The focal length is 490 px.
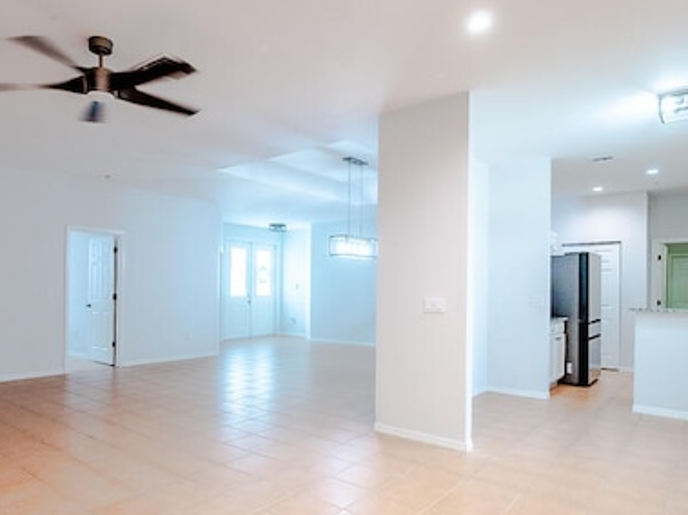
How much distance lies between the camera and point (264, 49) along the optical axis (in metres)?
3.29

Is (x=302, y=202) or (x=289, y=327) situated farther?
(x=289, y=327)

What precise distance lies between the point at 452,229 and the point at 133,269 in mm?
5382

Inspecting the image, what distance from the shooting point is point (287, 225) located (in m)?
12.1

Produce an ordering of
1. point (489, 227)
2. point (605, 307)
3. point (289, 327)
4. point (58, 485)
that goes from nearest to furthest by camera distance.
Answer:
point (58, 485), point (489, 227), point (605, 307), point (289, 327)

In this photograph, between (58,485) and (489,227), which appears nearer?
(58,485)

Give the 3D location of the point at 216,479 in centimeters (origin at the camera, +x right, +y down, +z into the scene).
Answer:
(-85, 147, 307)

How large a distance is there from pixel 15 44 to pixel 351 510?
3.52 meters

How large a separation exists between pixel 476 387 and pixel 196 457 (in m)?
3.81

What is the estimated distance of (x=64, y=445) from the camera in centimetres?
353

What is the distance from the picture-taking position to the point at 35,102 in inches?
156

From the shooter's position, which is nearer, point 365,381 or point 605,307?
point 365,381

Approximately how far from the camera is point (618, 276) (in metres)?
8.58

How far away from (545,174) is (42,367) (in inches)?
273

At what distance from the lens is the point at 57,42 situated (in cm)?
302

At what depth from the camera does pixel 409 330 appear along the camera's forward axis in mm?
4245

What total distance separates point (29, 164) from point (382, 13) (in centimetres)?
514

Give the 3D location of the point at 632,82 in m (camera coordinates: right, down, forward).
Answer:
(2.06, -1.26, 4.14)

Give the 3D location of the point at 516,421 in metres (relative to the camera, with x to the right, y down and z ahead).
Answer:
(1.61, 1.60, 4.97)

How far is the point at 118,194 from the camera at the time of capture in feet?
23.9

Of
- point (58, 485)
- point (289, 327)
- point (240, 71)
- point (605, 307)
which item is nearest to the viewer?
point (58, 485)

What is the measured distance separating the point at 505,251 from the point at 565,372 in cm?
204

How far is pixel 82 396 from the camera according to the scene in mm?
5159
